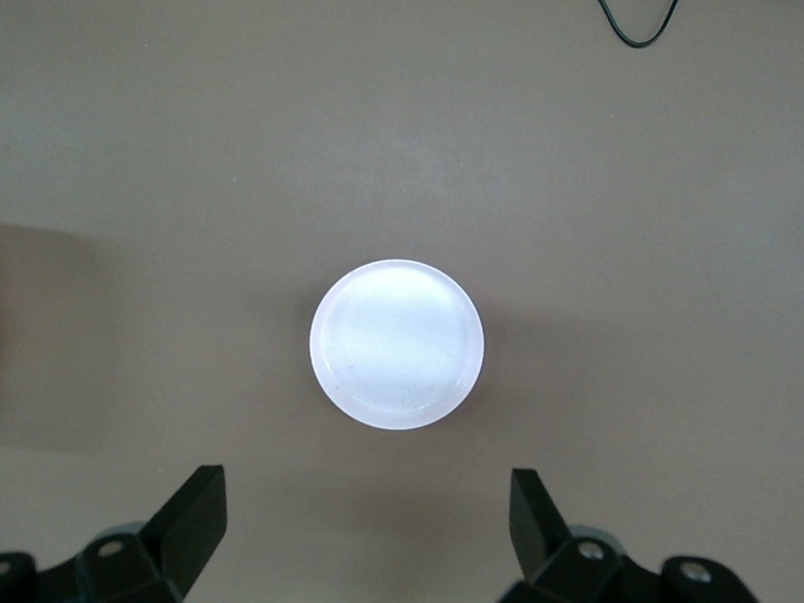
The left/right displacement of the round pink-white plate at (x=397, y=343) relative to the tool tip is 6mm to the right.
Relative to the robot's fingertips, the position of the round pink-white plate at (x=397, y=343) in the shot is higher.
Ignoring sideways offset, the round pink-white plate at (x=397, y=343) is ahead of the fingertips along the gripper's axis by 364mm.
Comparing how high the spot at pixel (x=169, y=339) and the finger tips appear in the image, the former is higher.
